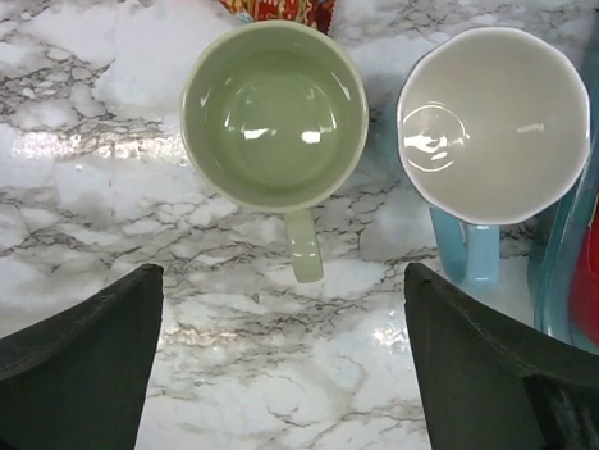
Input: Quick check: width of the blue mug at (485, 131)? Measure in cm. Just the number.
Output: 8.0
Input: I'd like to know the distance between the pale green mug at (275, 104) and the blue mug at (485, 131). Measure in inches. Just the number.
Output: 4.9
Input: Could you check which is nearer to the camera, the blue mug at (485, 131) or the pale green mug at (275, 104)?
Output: blue mug
